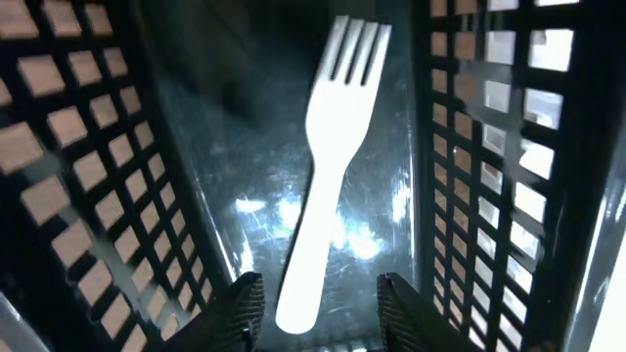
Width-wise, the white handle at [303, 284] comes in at 1.7 cm.
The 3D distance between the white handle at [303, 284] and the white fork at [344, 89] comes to 10.1 cm.
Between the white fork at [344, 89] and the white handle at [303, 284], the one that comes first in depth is the white fork.
